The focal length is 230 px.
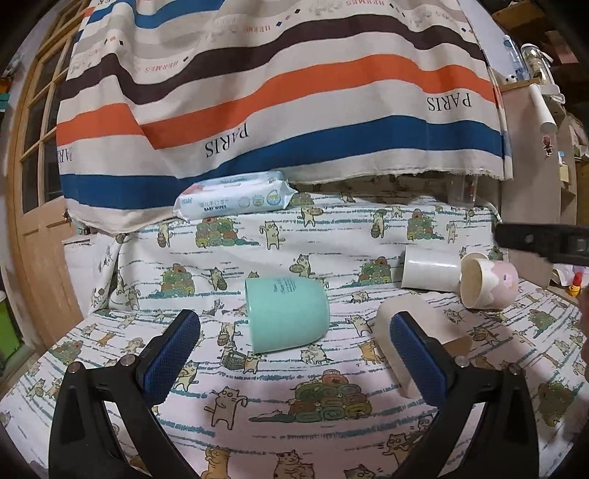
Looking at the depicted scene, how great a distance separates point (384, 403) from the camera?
0.537ft

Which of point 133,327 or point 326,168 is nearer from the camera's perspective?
point 133,327

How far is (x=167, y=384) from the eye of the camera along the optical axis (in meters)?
0.07

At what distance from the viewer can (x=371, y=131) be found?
375 mm

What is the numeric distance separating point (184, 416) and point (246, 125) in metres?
0.48

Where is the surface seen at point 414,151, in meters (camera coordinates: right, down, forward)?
(0.224, -0.176, 0.350)

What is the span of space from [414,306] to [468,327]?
0.448 ft

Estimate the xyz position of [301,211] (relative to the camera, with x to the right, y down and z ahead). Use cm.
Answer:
(1.4, -6.0, 39.0)

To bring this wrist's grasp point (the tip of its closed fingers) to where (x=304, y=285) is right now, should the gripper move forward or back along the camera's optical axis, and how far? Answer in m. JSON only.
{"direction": "forward", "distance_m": 0.123}

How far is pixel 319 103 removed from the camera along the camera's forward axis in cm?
37.4

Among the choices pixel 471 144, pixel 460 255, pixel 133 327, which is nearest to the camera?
pixel 133 327

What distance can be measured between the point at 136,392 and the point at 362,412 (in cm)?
19.0

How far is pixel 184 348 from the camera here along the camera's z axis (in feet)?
0.28

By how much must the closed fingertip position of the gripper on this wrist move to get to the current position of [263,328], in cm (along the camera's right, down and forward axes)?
(-3.1, 4.9, 9.0)

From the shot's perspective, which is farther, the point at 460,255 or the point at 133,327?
the point at 460,255

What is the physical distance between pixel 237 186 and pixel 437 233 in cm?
41.7

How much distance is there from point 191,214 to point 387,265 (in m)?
0.39

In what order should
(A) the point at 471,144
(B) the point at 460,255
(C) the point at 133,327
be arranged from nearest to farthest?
(C) the point at 133,327
(A) the point at 471,144
(B) the point at 460,255

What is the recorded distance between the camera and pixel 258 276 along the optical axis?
407 millimetres

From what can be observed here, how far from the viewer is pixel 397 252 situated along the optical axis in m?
0.42

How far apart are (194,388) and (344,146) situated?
1.492 feet

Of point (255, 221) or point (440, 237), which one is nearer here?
point (255, 221)

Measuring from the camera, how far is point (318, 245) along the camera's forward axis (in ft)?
1.32

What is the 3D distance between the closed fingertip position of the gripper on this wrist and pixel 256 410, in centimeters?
12.9

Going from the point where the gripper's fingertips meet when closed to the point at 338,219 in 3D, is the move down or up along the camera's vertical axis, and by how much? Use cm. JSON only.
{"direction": "up", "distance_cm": 8.2}

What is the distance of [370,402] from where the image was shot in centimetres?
16.7

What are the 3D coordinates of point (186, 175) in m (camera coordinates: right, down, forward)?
(-0.231, -0.152, 0.433)
